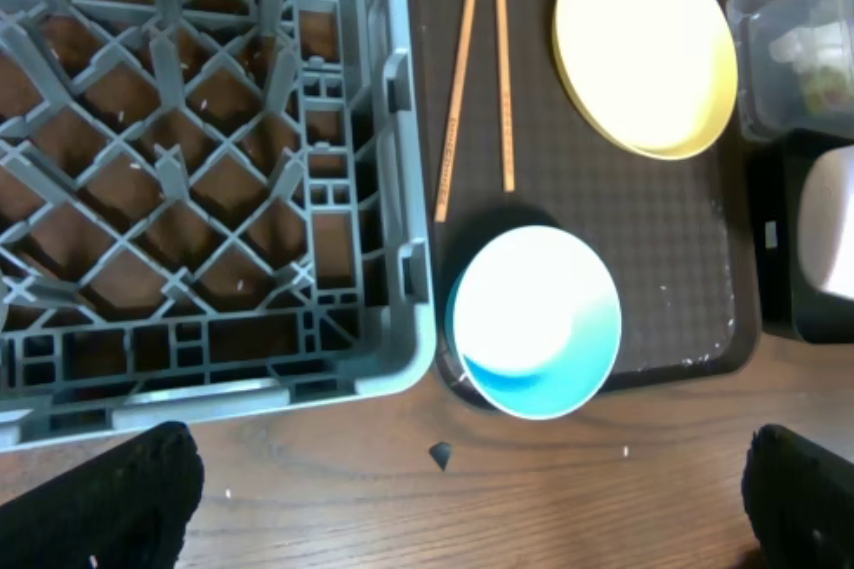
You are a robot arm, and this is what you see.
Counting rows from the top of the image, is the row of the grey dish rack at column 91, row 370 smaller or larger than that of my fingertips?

smaller

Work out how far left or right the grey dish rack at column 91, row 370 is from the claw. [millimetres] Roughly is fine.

190mm left

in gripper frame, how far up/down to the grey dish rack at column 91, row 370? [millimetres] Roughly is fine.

105mm down

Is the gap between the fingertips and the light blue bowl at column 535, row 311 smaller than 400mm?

yes

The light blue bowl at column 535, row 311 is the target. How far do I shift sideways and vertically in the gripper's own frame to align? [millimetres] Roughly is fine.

50mm right, then 137mm down

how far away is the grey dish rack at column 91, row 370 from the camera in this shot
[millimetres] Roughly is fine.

around 285mm

